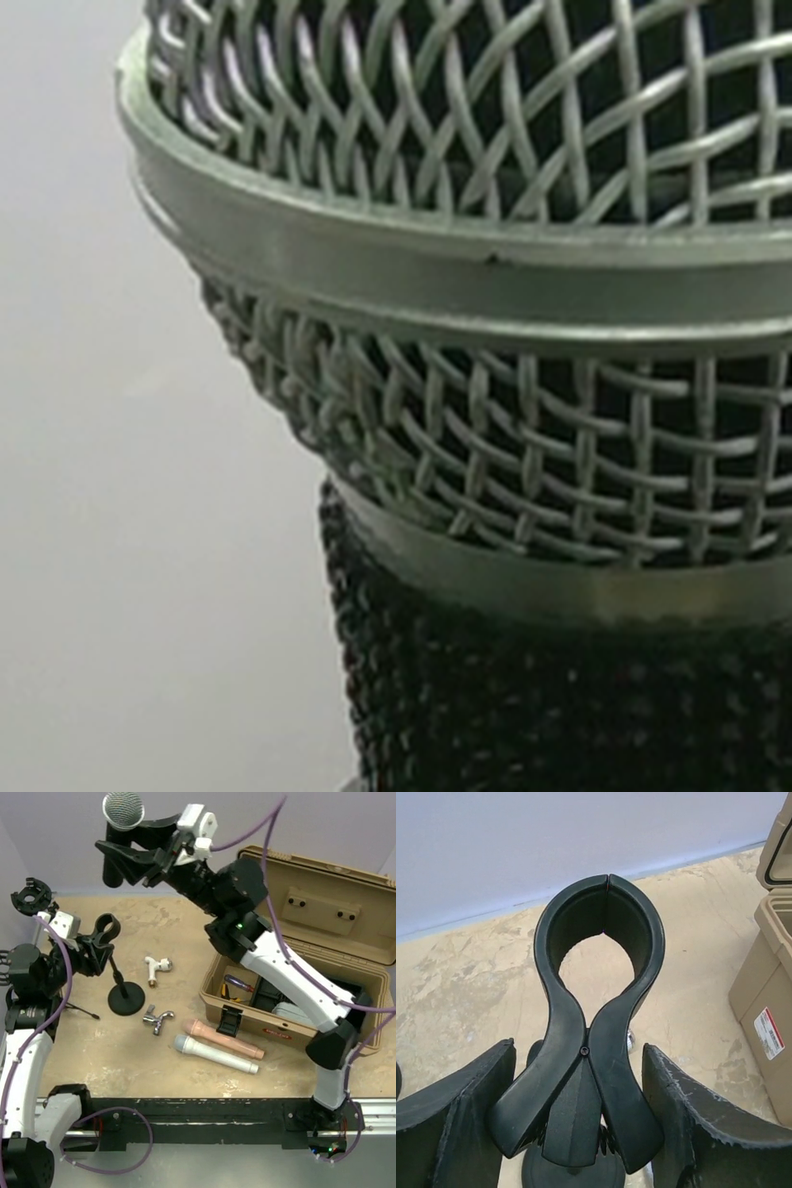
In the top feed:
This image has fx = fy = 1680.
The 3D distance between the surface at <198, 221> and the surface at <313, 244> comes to 0.008m.
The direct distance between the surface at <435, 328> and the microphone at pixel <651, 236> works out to 0.010m.
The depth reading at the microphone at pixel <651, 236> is 0.066m.
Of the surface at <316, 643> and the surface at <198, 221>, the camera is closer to the surface at <198, 221>.
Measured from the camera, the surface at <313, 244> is 0.073m away.
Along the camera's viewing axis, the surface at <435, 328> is 0.071m out.
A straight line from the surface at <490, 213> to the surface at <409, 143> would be 0.005m long.
